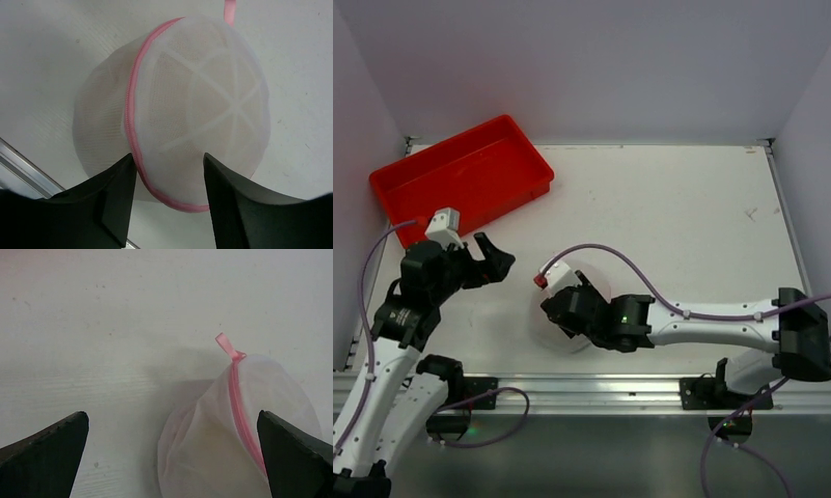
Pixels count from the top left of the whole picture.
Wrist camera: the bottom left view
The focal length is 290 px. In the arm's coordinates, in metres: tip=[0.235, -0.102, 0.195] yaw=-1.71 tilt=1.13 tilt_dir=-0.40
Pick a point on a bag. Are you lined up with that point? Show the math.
Bag: pixel (224, 451)
Going straight down, the gripper lands at: (98, 420)
Offset right in the picture ≈ 0.094 m
Offset up in the picture ≈ -0.028 m
Picture right, in the arm's axes = (cos(yaw), sin(yaw)) = (cos(-1.71), sin(-1.71)) = (-0.139, -0.990)
Picture up, in the arm's axes = (-sin(yaw), cos(yaw)) = (0.990, -0.139)
Move = offset right × picture right + offset up × picture up = 0.094 × (-0.139, -0.990) + (-0.028) × (0.990, -0.139) = (-0.041, -0.089) m
Goal = tip + move = (0.235, -0.102) + (-0.041, -0.089) = (0.194, -0.191) m
Distance to move = √((-0.041)² + (-0.089)²) = 0.098 m
Lined up (within 0.02 m)? 0.098 ≥ 0.02, so no
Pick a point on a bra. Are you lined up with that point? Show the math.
Bra: pixel (209, 469)
Going straight down, the gripper lands at: (98, 420)
Offset right in the picture ≈ 0.087 m
Offset up in the picture ≈ -0.045 m
Picture right, in the arm's axes = (cos(yaw), sin(yaw)) = (cos(-1.71), sin(-1.71)) = (-0.139, -0.990)
Picture up, in the arm's axes = (-sin(yaw), cos(yaw)) = (0.990, -0.139)
Move = offset right × picture right + offset up × picture up = 0.087 × (-0.139, -0.990) + (-0.045) × (0.990, -0.139) = (-0.057, -0.080) m
Goal = tip + move = (0.235, -0.102) + (-0.057, -0.080) = (0.178, -0.182) m
Distance to move = √((-0.057)² + (-0.080)²) = 0.098 m
Lined up (within 0.02 m)? 0.098 ≥ 0.02, so no
